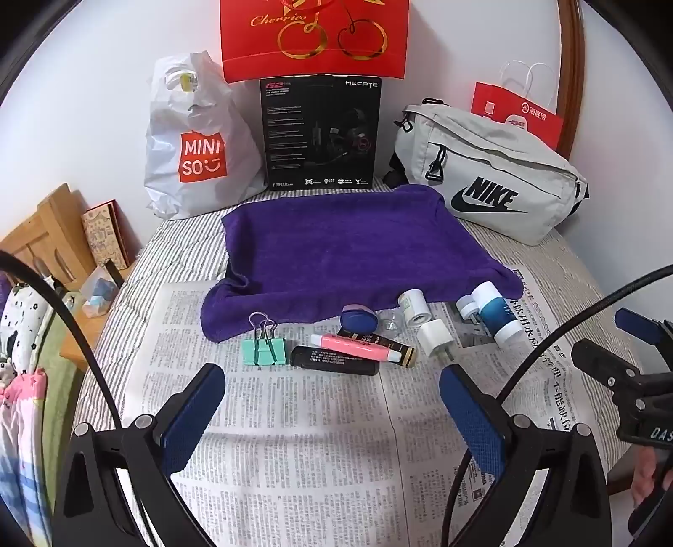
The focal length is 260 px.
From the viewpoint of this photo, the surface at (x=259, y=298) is 25 cm away.
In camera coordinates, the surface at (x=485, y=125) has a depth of 33 cm.
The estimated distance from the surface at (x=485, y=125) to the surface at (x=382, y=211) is 27 cm.
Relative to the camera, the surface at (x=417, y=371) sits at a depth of 23 cm.
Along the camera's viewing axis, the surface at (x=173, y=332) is 26 cm out.
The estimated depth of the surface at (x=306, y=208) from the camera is 39 cm.
